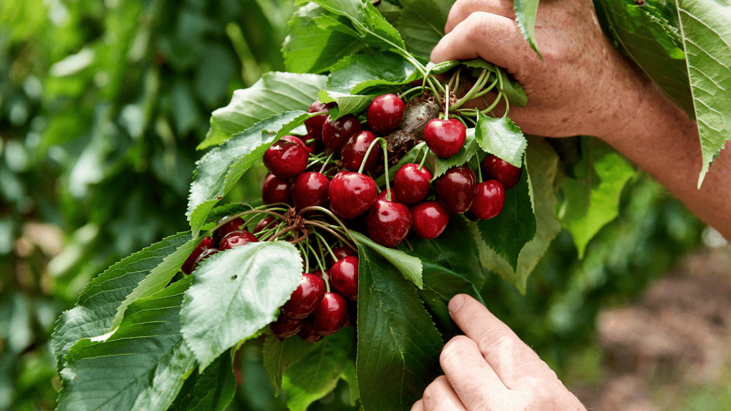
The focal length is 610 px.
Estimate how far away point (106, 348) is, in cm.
27.9
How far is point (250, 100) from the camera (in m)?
0.371
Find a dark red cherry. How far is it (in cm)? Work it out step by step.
Location: (351, 193)
Edge pixels: (329, 204), (375, 183)
Size in the image = sqrt((375 - 329)^2 + (204 - 183)^2) = 51 px
True size: about 2.4 cm
Depth = focal length * true size / size in the image = 610 * 2.4 / 51 = 28.7 cm
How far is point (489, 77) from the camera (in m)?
0.352
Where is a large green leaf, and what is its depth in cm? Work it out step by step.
Location: (131, 360)
Edge pixels: (59, 410), (189, 283)
Size in the image = sqrt((189 - 59)^2 + (410 - 283)^2) = 182 px
True size: about 8.2 cm
Depth = focal length * true size / size in the image = 610 * 8.2 / 182 = 27.5 cm
